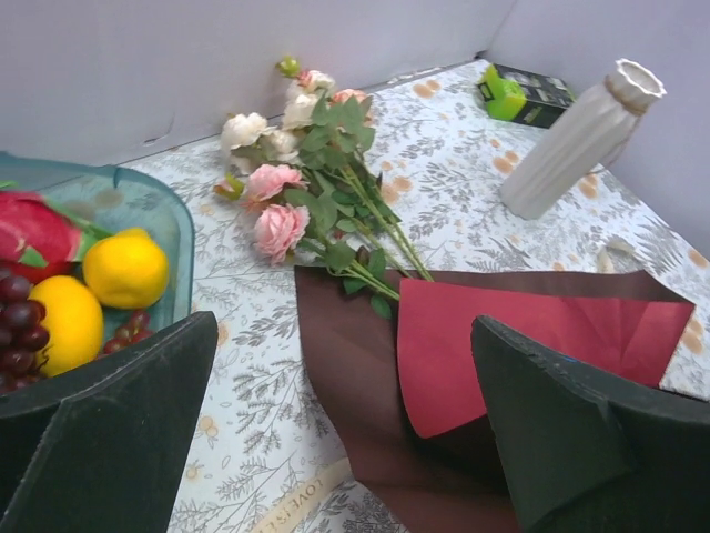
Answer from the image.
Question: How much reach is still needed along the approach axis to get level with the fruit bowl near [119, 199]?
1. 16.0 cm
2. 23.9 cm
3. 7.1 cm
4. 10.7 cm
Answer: 2. 23.9 cm

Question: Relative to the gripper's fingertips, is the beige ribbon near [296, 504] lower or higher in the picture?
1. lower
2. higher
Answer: 1. lower

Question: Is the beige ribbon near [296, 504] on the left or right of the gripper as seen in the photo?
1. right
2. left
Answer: 2. left

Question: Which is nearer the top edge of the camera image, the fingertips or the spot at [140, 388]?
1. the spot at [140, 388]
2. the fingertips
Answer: 2. the fingertips

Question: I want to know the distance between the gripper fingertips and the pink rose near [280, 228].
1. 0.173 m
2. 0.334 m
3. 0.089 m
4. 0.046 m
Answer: 2. 0.334 m

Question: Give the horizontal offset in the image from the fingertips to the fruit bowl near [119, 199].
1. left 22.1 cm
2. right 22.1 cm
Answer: 1. left 22.1 cm

